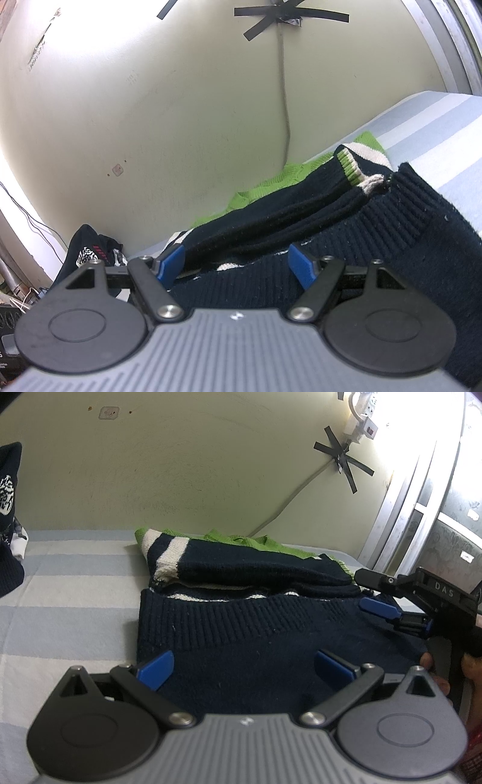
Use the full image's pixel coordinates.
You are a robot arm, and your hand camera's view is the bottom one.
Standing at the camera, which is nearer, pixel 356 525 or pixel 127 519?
pixel 127 519

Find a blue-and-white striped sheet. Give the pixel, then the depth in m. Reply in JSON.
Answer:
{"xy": [69, 602], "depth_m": 0.172}

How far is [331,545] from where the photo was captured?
2.021ft

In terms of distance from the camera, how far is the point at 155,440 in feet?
0.96

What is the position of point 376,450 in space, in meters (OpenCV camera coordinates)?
(0.371, -0.419, 0.463)

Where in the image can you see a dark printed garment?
(8, 512)

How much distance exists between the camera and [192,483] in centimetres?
37.3

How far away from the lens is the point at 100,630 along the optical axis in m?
0.16

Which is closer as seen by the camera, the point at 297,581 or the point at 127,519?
the point at 297,581

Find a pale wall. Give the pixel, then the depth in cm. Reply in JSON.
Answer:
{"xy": [181, 467], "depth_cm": 34.5}

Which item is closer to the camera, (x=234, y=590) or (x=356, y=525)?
(x=234, y=590)

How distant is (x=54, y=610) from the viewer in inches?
6.14

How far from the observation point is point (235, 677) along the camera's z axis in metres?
0.15

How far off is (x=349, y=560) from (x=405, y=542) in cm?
23.7

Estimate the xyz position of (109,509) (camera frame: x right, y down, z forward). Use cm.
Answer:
(-24.7, -15.9, 33.1)

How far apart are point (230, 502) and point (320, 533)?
0.28 m

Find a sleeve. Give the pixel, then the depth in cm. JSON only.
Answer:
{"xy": [241, 567], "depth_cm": 25.3}

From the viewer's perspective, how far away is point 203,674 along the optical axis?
0.15 metres

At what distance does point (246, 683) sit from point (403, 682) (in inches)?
4.08

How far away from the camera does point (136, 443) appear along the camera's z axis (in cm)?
28.2

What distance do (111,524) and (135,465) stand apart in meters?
0.12

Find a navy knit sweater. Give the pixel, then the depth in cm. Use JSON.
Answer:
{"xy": [256, 630], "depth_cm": 19.2}
